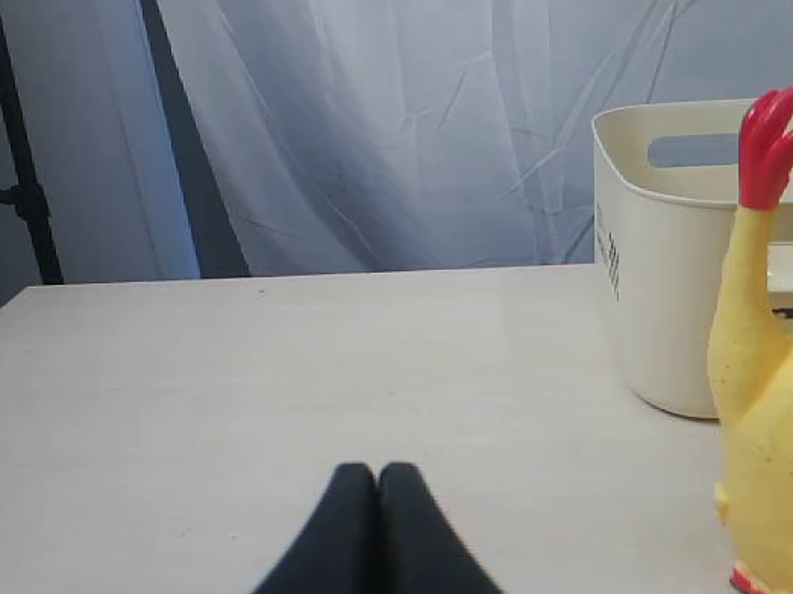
How much do the fingers need to go left or right to get in line with the rubber chicken at pixel (786, 391)? (in m)
=> right by 0.158
